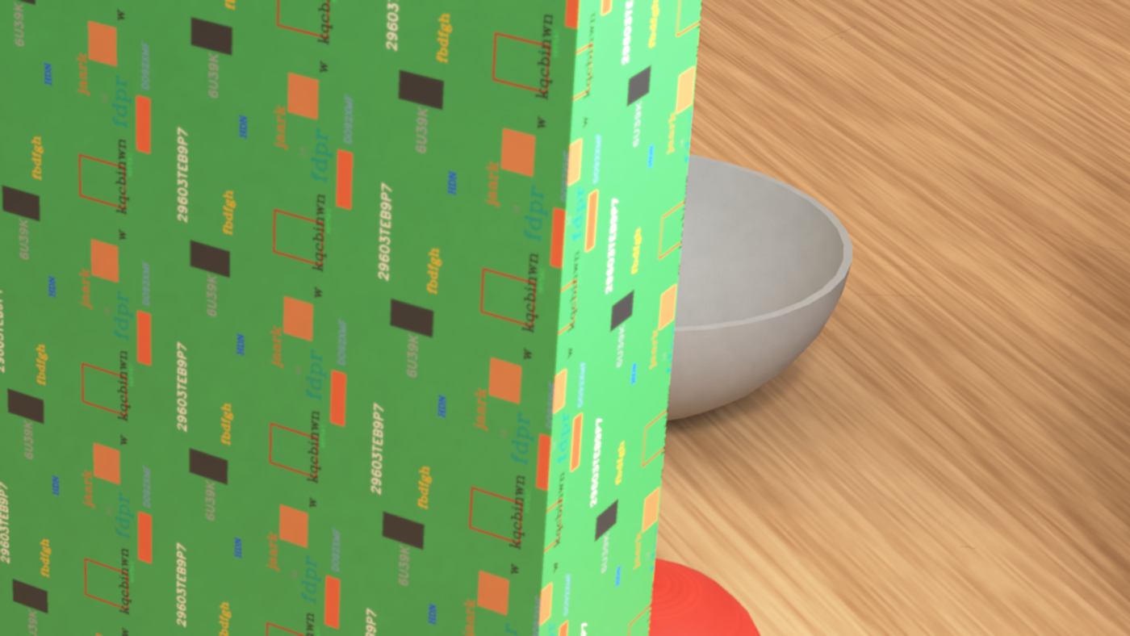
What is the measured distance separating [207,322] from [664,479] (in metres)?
0.325

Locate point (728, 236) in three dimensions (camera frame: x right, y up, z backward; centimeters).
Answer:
(5.8, 2.9, -102.9)

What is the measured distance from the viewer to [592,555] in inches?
24.69

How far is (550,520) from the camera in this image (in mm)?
602

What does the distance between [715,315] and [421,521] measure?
1.352 ft

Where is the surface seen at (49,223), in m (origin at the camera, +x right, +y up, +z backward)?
(-0.114, 0.021, -0.638)

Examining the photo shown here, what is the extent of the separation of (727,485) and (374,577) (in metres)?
0.313

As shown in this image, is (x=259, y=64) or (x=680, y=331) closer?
(x=259, y=64)

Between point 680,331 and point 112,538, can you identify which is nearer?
point 112,538

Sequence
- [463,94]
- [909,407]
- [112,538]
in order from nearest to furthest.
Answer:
[463,94]
[112,538]
[909,407]

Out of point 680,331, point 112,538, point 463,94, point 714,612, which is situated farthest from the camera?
point 680,331

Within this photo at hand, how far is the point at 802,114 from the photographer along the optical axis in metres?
1.230

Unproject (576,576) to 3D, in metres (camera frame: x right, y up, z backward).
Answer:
(0.003, -0.056, -0.623)

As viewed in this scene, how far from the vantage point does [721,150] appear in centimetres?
118.7

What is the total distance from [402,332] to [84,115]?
3.40 inches

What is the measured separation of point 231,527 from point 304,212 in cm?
8.3

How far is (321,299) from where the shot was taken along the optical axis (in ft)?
1.995

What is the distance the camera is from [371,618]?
633 millimetres

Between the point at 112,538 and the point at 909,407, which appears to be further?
the point at 909,407

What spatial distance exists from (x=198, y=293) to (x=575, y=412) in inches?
3.49

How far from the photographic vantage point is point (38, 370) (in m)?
0.655

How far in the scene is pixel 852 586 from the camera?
0.874m

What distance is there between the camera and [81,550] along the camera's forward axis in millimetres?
669
